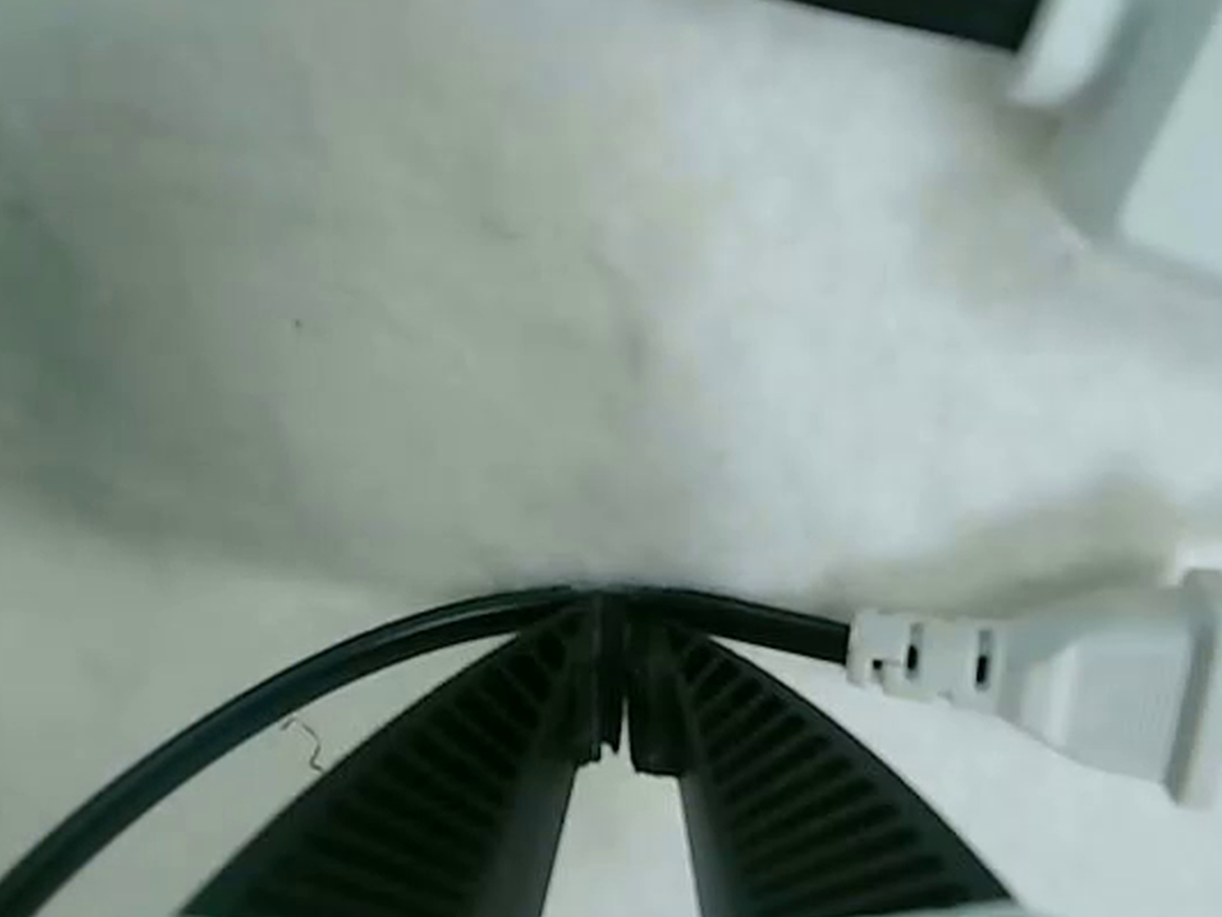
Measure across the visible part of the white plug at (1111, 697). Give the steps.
Actual span ≈ 2.4 cm
Edges: (1087, 765), (1152, 588)
Span in the image = sqrt((1152 - 1087)^2 + (765 - 588)^2) = 189 px
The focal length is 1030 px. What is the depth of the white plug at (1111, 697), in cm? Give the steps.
Distance = focal length * actual span / span in the image = 1030 * 2.4 / 189 = 13.1 cm
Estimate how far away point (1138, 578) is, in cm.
14.5
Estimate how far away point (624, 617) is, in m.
0.138
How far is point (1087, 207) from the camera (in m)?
0.108
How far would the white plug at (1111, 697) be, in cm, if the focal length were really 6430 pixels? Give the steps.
Distance = focal length * actual span / span in the image = 6430 * 2.4 / 189 = 81.7 cm
